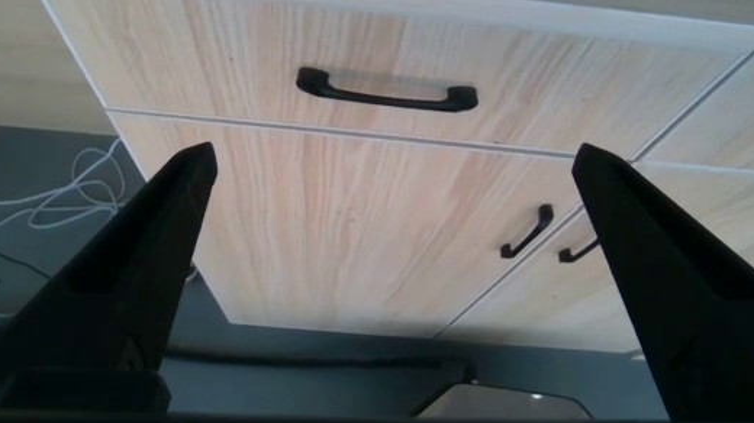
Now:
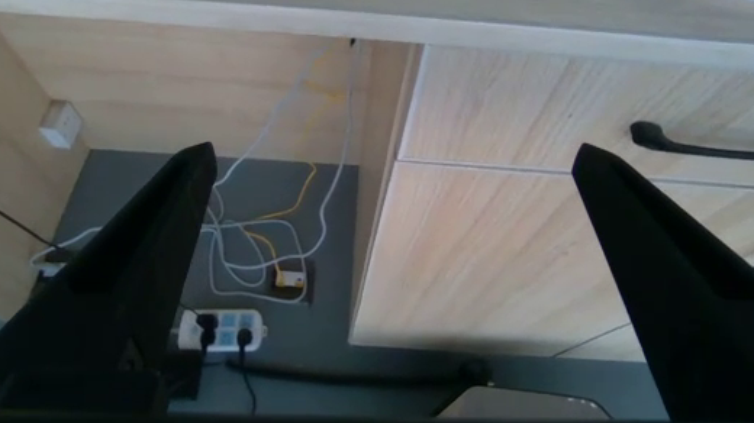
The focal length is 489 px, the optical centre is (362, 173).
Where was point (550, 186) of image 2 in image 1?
[274, 140]
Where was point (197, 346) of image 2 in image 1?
hidden
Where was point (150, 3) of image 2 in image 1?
out of view
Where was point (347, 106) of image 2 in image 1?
hidden
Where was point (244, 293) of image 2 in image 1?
hidden
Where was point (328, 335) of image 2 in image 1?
[212, 314]
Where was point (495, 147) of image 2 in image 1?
[185, 94]
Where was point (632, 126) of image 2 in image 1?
[299, 72]
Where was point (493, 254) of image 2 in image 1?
[283, 219]
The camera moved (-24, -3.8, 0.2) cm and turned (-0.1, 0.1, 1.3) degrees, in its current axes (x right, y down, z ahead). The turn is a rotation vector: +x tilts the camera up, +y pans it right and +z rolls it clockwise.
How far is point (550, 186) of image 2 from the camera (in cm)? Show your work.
Match in image 1: (274, 140)
Lens distortion: small
Corrected for the turn = (274, 140) rotated by (0.1, -0.1, -1.3) degrees = (272, 141)
Shift in x = 272 - 550 = -278 px
Pixels from centre = 272 - 362 = -90 px
Depth = (focal length · move right - pixels from centre · move ahead) / shift = (489 · (-24) - (-90) · 0.2) / (-278) = (-11736 - (-18)) / (-278) = -11718 / (-278) = 42.2 cm
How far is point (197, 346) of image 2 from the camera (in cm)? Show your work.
Match in image 1: hidden, so can't triangulate
Estimated depth ≈ 97.0 cm
